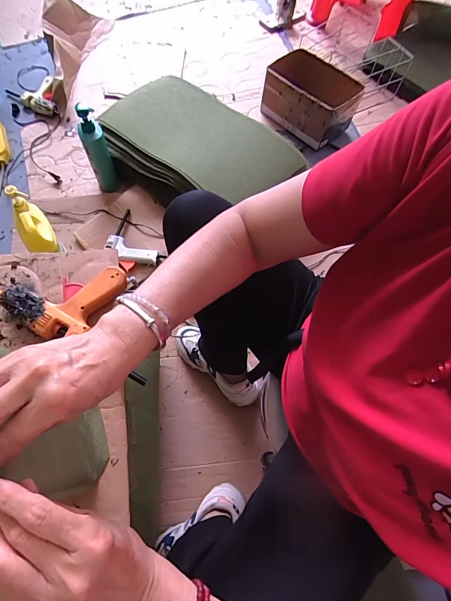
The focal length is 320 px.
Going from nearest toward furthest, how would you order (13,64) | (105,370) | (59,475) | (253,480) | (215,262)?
(105,370) → (215,262) → (59,475) → (253,480) → (13,64)

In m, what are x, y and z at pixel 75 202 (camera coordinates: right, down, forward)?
(-0.476, -0.299, 1.007)

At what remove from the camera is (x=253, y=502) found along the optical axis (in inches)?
16.95

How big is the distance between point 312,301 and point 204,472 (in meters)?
0.488

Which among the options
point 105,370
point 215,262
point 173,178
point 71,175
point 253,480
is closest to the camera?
point 105,370

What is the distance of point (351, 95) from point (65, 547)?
1.309 m

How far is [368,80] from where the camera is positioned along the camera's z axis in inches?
51.34

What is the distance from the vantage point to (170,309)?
0.309 m

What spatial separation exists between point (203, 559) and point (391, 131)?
47.9cm

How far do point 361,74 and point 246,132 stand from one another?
0.611 meters

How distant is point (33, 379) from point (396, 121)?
318mm

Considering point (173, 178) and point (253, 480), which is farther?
point (173, 178)

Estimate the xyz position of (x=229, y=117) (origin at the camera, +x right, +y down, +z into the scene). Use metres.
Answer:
(0.001, -0.543, 1.044)

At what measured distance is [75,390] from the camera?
213 mm

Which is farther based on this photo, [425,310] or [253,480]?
[253,480]

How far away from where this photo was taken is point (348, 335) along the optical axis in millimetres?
321

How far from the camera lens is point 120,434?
456 mm

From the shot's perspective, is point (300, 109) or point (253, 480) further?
point (300, 109)

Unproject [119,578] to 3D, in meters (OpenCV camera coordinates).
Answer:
(-0.074, 0.194, 0.200)

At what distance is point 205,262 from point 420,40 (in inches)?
62.19

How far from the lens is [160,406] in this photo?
0.793 metres

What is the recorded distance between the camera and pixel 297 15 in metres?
1.557

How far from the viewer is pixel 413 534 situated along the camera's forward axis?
0.258 meters
